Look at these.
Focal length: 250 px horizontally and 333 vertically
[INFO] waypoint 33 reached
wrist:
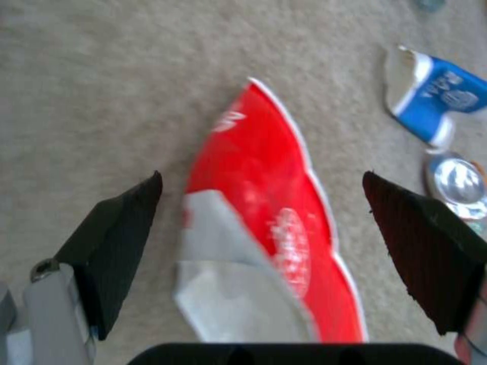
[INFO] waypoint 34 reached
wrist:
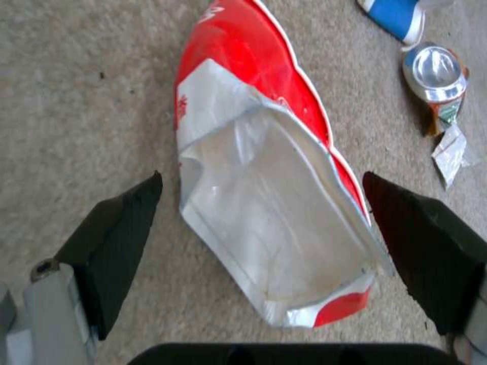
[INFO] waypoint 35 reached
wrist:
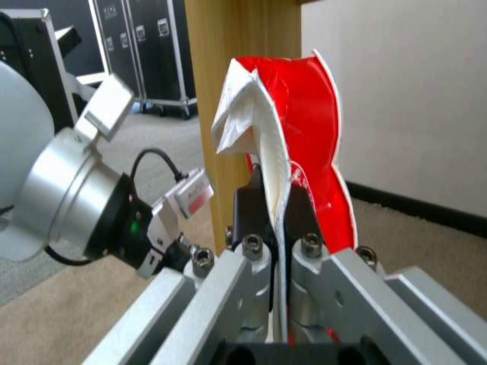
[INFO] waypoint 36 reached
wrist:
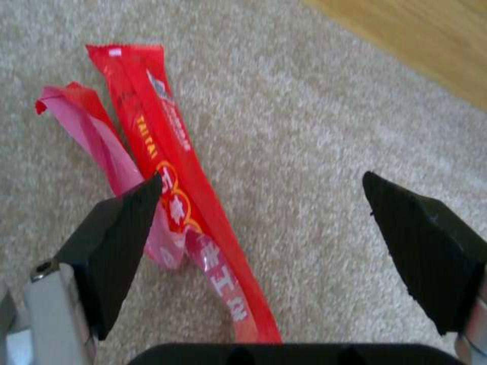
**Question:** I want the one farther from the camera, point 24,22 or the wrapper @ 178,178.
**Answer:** point 24,22

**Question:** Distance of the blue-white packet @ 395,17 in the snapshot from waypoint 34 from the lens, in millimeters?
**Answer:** approx. 301 millimetres

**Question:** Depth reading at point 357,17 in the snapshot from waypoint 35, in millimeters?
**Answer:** approx. 853 millimetres

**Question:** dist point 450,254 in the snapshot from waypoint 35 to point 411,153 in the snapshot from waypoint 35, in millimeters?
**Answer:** approx. 267 millimetres

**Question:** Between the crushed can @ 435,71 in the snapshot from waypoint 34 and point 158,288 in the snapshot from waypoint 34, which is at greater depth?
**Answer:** the crushed can @ 435,71 in the snapshot from waypoint 34

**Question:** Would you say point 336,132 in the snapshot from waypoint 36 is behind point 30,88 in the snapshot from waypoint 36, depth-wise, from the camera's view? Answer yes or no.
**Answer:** yes

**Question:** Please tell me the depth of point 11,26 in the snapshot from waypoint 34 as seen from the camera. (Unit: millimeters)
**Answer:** approx. 110 millimetres

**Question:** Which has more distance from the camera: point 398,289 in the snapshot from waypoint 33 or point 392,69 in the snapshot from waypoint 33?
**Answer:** point 392,69 in the snapshot from waypoint 33

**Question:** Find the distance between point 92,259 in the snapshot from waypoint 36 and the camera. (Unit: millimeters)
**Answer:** approx. 69 millimetres

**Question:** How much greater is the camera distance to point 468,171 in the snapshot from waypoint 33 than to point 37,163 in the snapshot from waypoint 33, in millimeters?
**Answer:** approx. 182 millimetres

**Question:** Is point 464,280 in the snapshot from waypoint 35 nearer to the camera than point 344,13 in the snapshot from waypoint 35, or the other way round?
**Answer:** point 464,280 in the snapshot from waypoint 35

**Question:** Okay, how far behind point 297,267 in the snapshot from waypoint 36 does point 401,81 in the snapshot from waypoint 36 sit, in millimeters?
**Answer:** approx. 137 millimetres

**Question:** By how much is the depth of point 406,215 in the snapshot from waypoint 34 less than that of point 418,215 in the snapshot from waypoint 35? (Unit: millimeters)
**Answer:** 794 millimetres

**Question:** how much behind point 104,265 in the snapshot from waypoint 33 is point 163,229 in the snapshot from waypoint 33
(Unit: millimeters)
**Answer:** approx. 72 millimetres

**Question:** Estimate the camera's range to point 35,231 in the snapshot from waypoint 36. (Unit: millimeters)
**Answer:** approx. 149 millimetres

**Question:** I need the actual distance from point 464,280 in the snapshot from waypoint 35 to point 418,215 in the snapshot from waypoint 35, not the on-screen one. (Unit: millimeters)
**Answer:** approx. 224 millimetres

